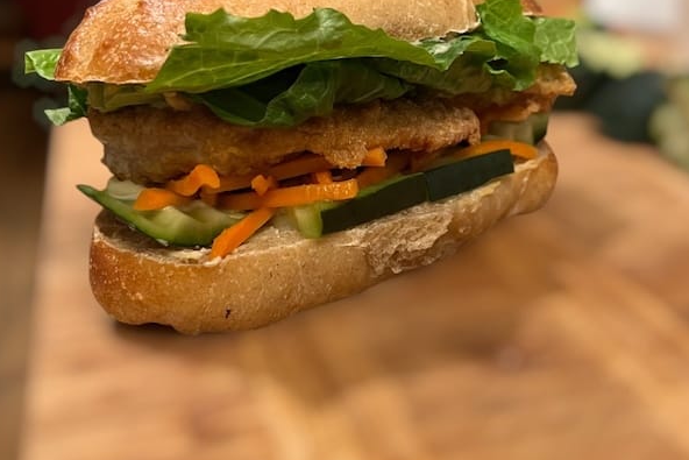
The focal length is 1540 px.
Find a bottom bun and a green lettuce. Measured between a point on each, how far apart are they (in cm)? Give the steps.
Bottom bun: at (296, 259), depth ~ 43.5 cm
Green lettuce: at (334, 64), depth ~ 44.9 cm
Offset across the image ~ 5.6 cm
Depth offset = 44.9 - 43.5 = 1.4 cm
Straight-line distance = sqrt(offset across the image**2 + depth offset**2) = sqrt(5.6**2 + 1.4**2) = 5.8 cm
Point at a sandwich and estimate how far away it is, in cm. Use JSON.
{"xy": [306, 119], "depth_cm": 45.4}
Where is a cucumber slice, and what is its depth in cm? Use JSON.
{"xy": [402, 193], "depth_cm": 45.7}
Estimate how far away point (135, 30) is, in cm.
46.6
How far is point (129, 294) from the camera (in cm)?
45.5
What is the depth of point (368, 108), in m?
0.46
